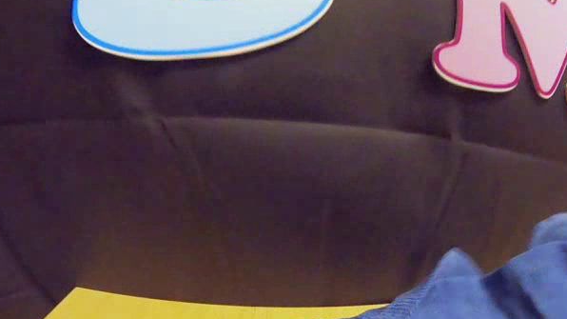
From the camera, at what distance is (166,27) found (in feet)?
0.82

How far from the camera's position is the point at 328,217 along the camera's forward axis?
31.9 centimetres

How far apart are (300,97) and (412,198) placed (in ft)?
0.58

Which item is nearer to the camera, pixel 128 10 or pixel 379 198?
pixel 128 10

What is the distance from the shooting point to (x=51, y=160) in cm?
26.8

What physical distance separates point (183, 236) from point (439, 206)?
0.982 ft

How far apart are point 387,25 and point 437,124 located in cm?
13.3

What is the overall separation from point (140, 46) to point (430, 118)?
1.007ft

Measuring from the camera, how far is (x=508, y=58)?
27.4cm

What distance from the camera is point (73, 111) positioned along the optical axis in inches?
10.31

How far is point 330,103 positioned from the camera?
0.29 metres

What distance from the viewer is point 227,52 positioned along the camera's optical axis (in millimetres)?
266

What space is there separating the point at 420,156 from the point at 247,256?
0.23m

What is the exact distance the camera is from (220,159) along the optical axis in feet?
0.97

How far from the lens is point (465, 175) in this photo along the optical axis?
31.5cm

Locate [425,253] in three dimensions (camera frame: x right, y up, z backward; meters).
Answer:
(0.182, -0.131, -0.339)

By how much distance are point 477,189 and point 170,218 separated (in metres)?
0.36

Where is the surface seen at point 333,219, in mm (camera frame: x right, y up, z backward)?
(54, -73, -319)

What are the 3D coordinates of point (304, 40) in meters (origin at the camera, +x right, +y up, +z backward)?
(0.018, 0.131, -0.272)
